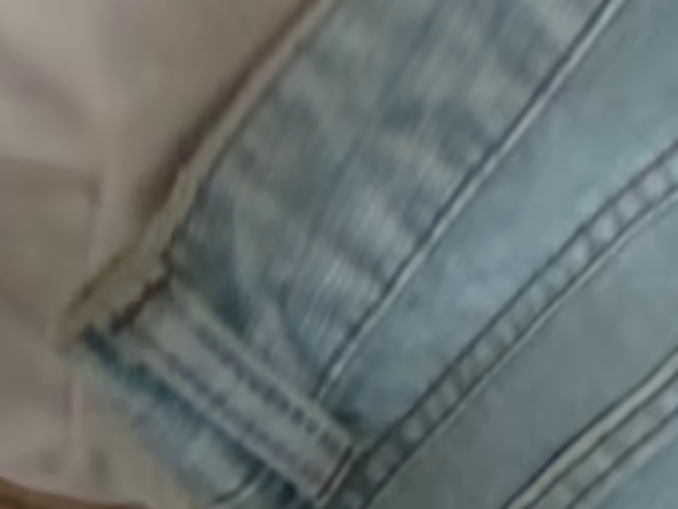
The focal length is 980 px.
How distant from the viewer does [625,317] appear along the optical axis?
18.3 centimetres

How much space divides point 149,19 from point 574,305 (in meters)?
0.092

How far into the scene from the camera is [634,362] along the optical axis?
187 millimetres

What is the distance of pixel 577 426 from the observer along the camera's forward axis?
0.619 ft

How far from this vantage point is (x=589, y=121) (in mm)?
170

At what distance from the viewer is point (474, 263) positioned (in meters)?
0.172

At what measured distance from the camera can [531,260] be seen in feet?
0.572

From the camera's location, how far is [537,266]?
6.88 inches

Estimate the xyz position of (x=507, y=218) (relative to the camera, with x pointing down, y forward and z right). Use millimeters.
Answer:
(-6, 171, 30)

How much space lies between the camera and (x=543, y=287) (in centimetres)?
17.7

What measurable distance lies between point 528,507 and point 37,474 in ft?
0.321

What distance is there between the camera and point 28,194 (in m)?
0.182

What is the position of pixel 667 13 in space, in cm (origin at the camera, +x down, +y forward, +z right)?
(-4.1, 16.8, 5.6)

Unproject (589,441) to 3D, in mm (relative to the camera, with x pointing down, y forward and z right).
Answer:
(37, 190, 50)
